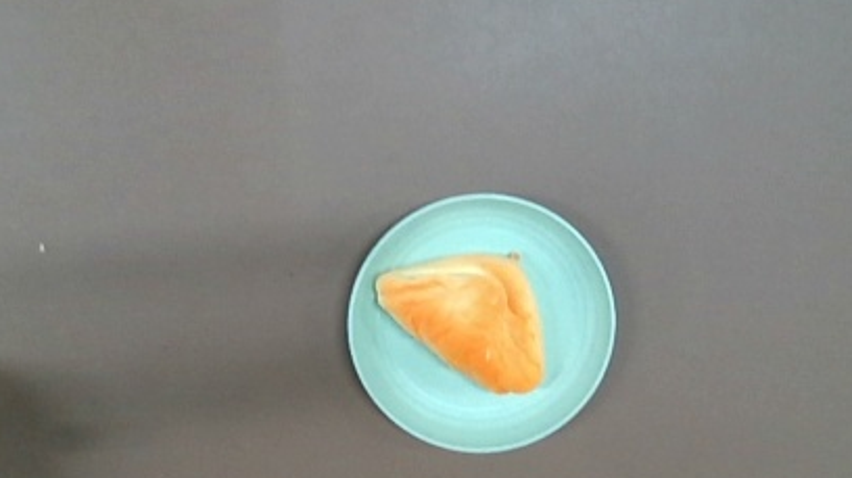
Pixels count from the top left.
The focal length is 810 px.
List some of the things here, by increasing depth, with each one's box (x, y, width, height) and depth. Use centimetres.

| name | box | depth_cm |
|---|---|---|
| toasted bread slice | [376, 255, 169, 140] | 59.6 |
| light green plate | [349, 194, 269, 259] | 62.7 |

